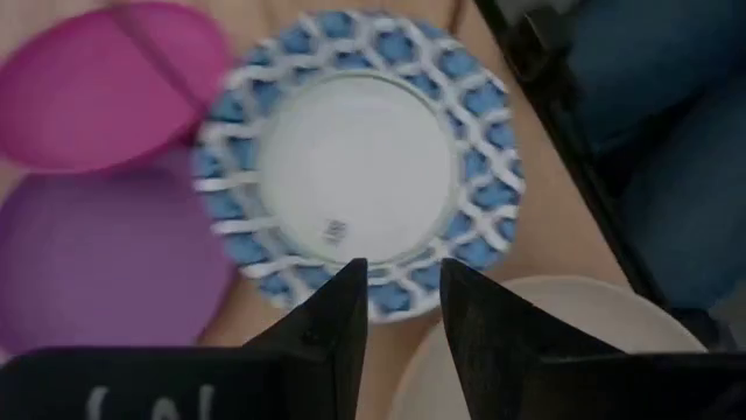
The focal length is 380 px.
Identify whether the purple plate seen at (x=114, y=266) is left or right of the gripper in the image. Left
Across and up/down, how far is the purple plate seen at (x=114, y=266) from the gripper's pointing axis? Left: 224 millimetres; down: 89 millimetres
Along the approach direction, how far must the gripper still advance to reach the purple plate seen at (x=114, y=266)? About 175 millimetres
